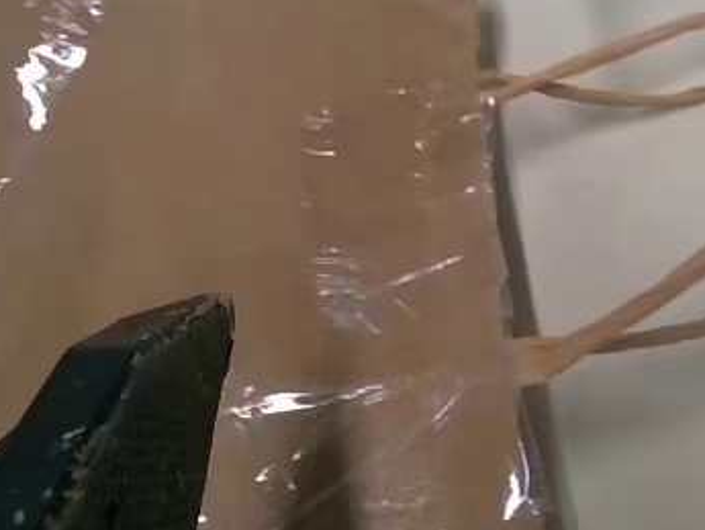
Now find how far the surface at (129, 350) is from the surface at (377, 483). Use cm. Use a full sentence.
The surface at (377, 483) and the surface at (129, 350) are 4.5 cm apart.
The surface at (377, 483) vs the surface at (129, 350): how much deeper into the scene is the first in cm? Use a full sentence.
Depth-wise, the surface at (377, 483) exceeds the surface at (129, 350) by 3.1 cm.
Say whether the surface at (262, 232) sits closer to the lens than the surface at (483, 395) does. Answer yes or no.
No
